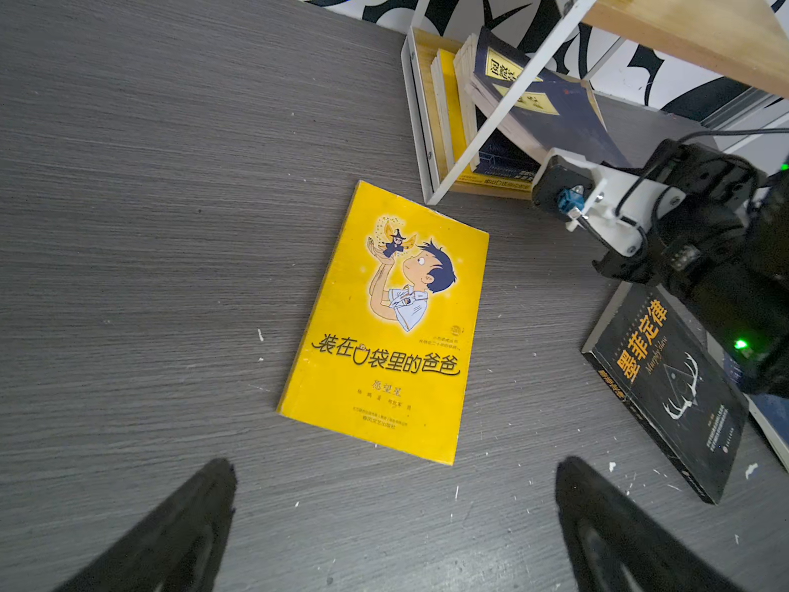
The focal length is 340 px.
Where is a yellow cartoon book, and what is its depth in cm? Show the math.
Position in the image: (378, 374)
Edge pixels: (364, 439), (439, 213)
Size in pixels = sqrt((439 - 364)^2 + (439 - 213)^2) = 238 px
Physical size: about 21.0 cm
Distance = focal length * physical size / size in pixels = 340 * 21.0 / 238 = 30.0 cm
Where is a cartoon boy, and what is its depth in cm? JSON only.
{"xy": [428, 267], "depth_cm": 32.5}
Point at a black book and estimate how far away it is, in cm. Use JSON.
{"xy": [642, 349], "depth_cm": 39.6}
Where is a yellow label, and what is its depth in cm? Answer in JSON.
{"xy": [535, 101], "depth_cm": 36.5}
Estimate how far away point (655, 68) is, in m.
0.592
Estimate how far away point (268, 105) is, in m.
0.338
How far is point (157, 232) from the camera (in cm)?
26.6
